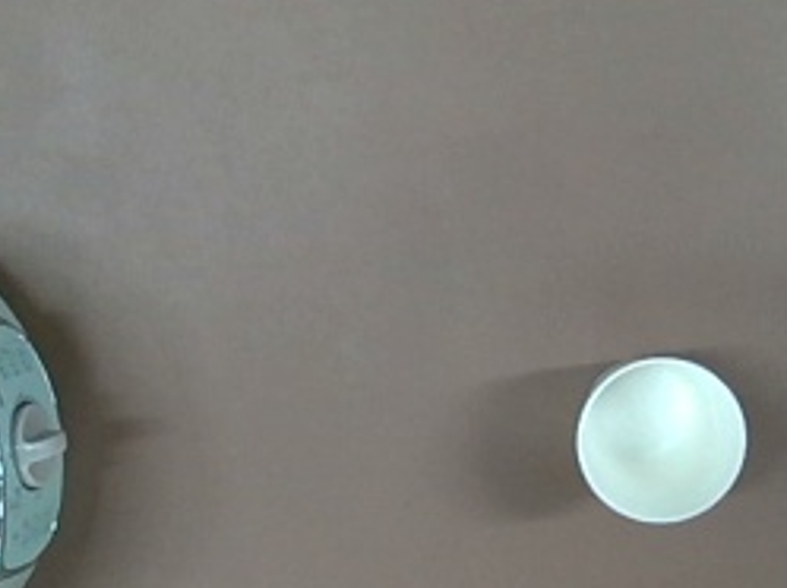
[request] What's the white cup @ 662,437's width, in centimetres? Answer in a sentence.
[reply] To fit around the white cup @ 662,437, the fingers should spread 8.2 centimetres.
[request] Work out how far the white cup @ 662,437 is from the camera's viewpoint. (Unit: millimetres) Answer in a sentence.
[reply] The white cup @ 662,437 sits 614 millimetres from the camera.
